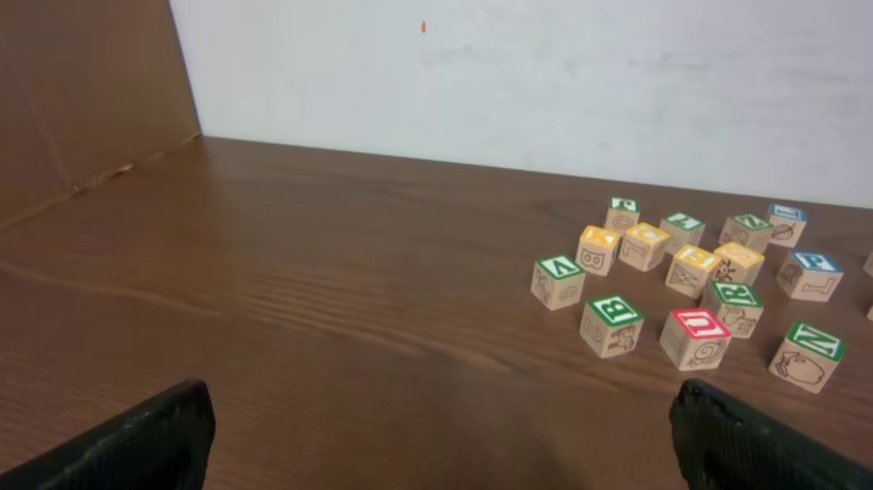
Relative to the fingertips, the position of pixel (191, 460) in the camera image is lower.
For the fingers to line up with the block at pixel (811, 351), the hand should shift 9.4 inches to the right.
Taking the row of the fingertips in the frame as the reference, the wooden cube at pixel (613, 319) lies above it.
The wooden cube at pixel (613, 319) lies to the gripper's right.
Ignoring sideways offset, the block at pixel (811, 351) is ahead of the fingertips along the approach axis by 6.5 inches.
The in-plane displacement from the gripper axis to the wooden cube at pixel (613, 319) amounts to 4.7 inches to the right and 4.6 inches down.
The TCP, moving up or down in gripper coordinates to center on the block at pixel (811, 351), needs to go 4.8 inches down.
